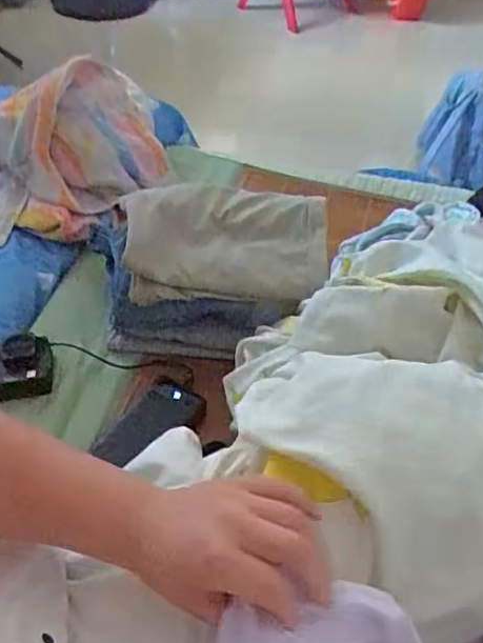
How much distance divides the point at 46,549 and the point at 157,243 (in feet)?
1.496

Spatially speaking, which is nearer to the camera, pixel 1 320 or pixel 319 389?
pixel 319 389

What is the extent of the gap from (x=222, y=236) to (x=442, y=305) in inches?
12.35

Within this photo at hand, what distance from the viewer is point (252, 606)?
352 millimetres

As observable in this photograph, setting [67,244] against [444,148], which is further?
[444,148]

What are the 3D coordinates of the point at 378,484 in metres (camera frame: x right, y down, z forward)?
(0.090, 0.107, 0.415)

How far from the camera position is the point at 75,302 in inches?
34.89

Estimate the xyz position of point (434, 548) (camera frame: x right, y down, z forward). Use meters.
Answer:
(0.125, 0.148, 0.412)

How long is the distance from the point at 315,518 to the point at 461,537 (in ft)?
0.321

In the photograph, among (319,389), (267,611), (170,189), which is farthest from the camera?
(170,189)

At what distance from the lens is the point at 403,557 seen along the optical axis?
1.354 feet

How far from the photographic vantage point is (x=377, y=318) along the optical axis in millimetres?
609

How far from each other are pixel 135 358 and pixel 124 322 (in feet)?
0.161

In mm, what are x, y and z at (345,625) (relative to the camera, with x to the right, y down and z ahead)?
(61, 180, 373)

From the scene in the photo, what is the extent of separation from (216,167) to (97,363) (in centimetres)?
49.8

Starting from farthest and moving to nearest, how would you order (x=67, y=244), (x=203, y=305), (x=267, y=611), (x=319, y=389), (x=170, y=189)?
(x=67, y=244)
(x=170, y=189)
(x=203, y=305)
(x=319, y=389)
(x=267, y=611)

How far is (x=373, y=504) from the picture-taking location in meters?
0.413

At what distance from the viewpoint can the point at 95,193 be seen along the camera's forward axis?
0.965 m

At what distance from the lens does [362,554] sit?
16.12 inches

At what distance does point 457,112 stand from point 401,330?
151.9 centimetres

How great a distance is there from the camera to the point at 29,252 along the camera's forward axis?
92.6 centimetres

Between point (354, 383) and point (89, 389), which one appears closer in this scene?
point (354, 383)

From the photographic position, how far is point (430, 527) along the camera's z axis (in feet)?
1.351
